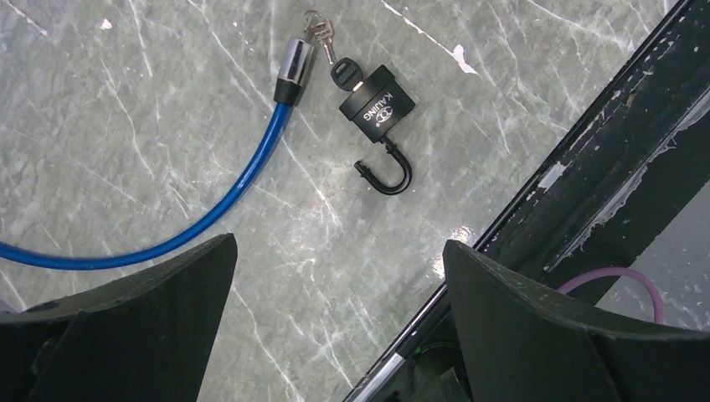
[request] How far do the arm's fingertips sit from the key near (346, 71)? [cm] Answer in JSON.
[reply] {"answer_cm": 23.1}
